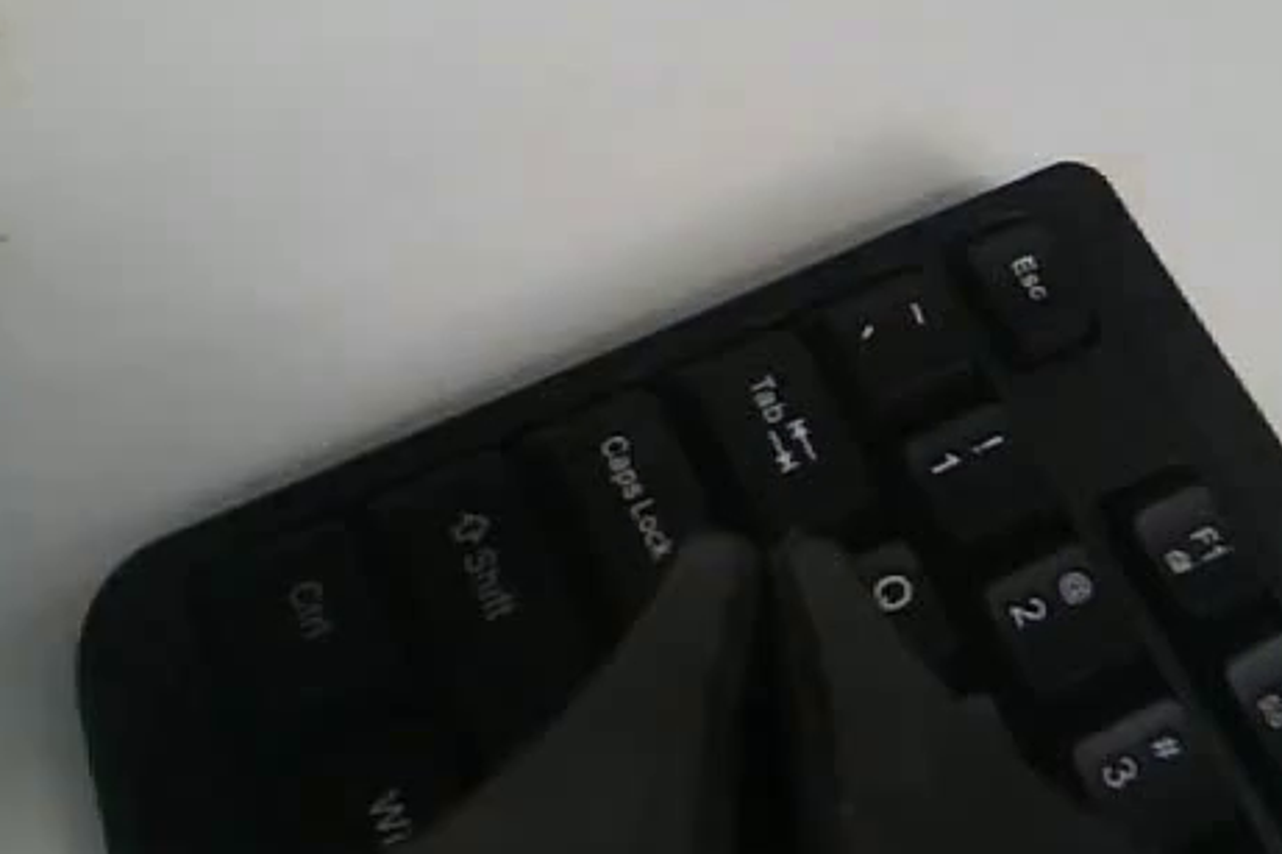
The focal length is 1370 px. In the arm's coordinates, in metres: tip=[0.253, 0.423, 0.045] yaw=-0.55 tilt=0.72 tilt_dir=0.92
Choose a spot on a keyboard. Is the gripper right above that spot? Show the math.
Keyboard: pixel (988, 401)
Where the gripper would land: (714, 739)
Offset right in the image ≈ 0.032 m
Offset up in the image ≈ 0.038 m
Image right, in the arm's axes = (cos(yaw), sin(yaw)) = (cos(-0.55), sin(-0.55)) = (0.853, -0.523)
Image up, in the arm's axes = (-sin(yaw), cos(yaw)) = (0.523, 0.853)
Move = offset right · image right + offset up · image up = 0.032 · (0.853, -0.523) + 0.038 · (0.523, 0.853) = (0.047, 0.016) m
Goal = tip + move = (0.253, 0.423) + (0.047, 0.016) = (0.300, 0.439) m
Length of the move = √(0.047² + 0.016²) = 0.050 m
Lined up (within 0.02 m)? 0.050 ≥ 0.02, so no
